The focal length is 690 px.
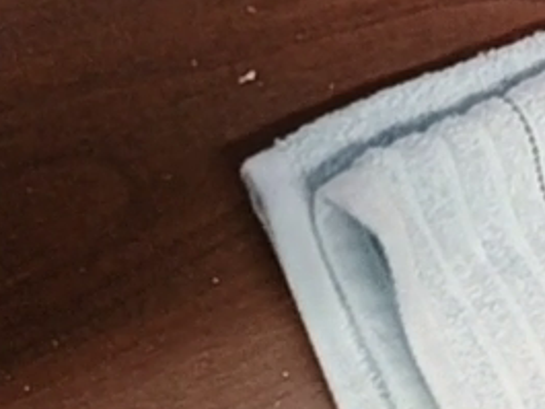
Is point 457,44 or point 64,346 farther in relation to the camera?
point 457,44

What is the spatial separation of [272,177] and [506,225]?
0.259ft

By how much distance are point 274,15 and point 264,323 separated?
100 millimetres

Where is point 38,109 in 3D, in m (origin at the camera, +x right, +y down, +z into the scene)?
(-0.075, -0.030, 0.212)

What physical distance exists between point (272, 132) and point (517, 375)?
11.3cm

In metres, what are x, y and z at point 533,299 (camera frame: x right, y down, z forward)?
(0.087, 0.032, 0.218)

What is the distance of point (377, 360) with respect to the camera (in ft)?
0.700

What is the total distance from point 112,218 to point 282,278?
0.185 feet

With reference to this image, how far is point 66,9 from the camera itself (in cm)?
21.6

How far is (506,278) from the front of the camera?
8.57 inches

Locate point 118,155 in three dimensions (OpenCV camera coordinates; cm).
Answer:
(-4.8, -1.5, 21.4)

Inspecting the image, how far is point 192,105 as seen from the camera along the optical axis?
0.218m

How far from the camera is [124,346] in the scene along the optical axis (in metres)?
0.208

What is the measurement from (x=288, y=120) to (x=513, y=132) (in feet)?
0.248

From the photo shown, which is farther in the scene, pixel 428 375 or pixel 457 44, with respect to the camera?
pixel 457 44

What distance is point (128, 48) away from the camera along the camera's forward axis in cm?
21.7

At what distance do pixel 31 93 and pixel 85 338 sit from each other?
7.9cm

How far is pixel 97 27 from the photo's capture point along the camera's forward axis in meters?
0.217

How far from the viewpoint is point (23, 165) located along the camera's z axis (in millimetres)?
210

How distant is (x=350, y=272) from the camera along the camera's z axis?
0.705ft
